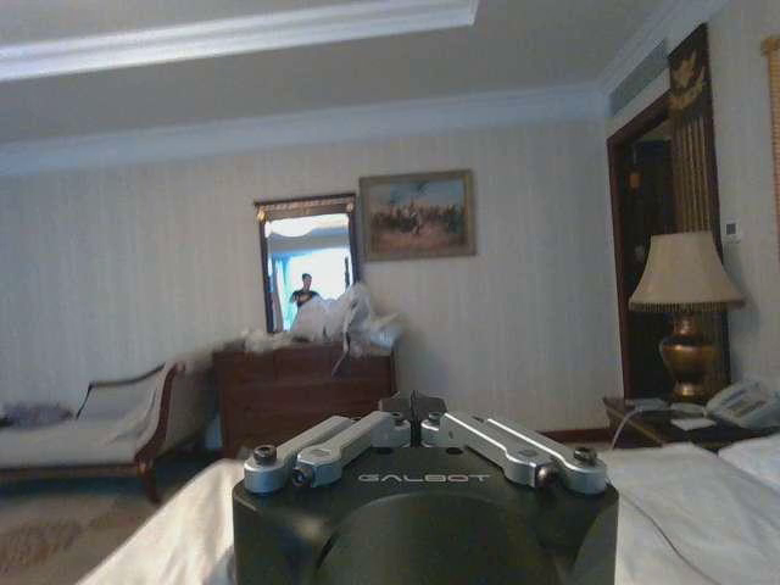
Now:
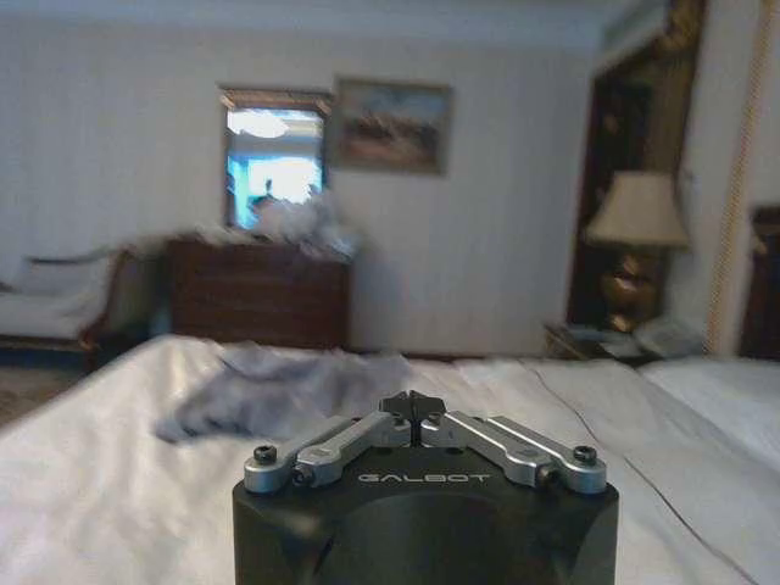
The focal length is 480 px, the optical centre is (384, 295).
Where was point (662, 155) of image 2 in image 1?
[696, 211]
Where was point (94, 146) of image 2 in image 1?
[144, 272]
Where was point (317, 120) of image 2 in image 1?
[346, 220]
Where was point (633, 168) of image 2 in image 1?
[668, 228]
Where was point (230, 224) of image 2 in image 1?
[273, 329]
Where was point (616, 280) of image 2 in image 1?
[675, 347]
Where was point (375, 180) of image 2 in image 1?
[408, 269]
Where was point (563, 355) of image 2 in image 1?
[633, 438]
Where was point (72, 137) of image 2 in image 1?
[125, 266]
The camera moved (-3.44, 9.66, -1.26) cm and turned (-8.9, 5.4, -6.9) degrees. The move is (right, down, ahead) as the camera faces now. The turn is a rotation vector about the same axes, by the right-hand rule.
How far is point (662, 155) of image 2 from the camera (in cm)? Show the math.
Match in image 1: (696, 211)
Lens distortion: small
With the camera's turn undone = (696, 211) rotated by (8.9, -5.4, 6.9) degrees = (656, 174)
Shift in y = 174 - 155 = 19 px
Pixels from centre = 174 - 295 = -121 px
Depth = (focal length × move down - pixels from centre × move ahead) / shift = (480 × 9.66 - (-121) × (-1.26)) / 19 = (4636.8 - 152.46) / 19 = 4484.34 / 19 = 236.0 cm
